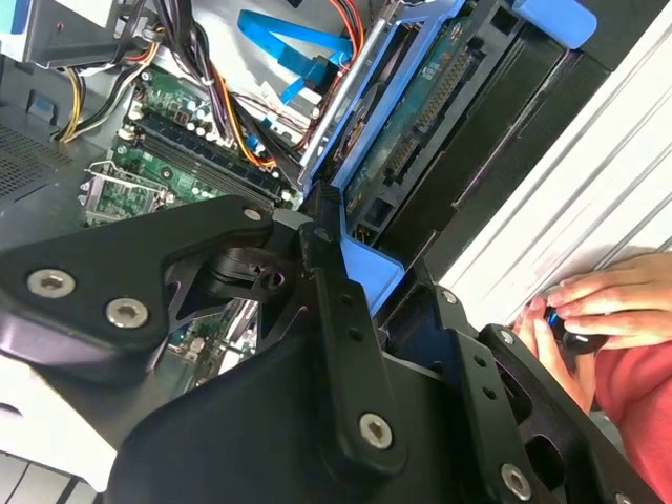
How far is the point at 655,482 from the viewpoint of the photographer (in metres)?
0.562

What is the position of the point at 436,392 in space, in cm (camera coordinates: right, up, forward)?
(2.2, -3.1, 8.9)

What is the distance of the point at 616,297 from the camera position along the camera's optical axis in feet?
1.290

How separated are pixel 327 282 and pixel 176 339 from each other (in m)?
0.406

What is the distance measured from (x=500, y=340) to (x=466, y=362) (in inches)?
1.22

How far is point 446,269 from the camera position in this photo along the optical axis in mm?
246

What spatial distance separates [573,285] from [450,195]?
37.2 centimetres

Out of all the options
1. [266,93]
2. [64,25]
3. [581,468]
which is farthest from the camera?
[266,93]

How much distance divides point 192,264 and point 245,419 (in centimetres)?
4.1

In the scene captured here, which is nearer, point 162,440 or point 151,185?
point 162,440

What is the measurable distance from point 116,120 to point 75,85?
0.175ft

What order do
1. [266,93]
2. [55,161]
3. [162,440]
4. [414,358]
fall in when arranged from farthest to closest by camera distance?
[55,161] > [266,93] > [414,358] > [162,440]

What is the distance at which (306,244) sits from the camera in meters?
0.114

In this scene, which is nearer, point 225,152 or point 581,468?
point 581,468

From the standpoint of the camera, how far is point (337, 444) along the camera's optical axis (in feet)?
0.199

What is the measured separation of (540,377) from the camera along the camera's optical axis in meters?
0.107

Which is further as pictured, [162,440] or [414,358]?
[414,358]

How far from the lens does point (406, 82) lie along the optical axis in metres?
0.141

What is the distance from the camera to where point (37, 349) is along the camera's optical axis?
2.40 inches

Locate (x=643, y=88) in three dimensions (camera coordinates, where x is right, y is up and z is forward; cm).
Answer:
(27.1, 14.0, 36.0)

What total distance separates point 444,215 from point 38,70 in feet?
1.315

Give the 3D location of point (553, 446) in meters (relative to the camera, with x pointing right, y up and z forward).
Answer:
(0.051, -0.046, 0.096)

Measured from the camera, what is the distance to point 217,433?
6.1 centimetres
